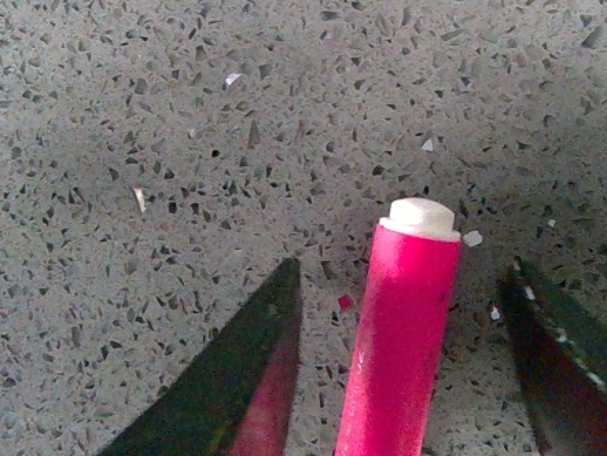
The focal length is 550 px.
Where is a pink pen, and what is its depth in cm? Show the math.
Pixel: (418, 246)
Edges: (358, 333), (440, 348)
Span in the image = √((440 - 358)² + (348 - 333)²) = 83 px
Real span ≈ 1.5 cm
Distance = focal length · real span / span in the image = 550 · 1.5 / 83 = 9.9 cm
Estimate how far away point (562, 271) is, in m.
0.10
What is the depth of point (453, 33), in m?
0.11
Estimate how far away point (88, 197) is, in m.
0.12
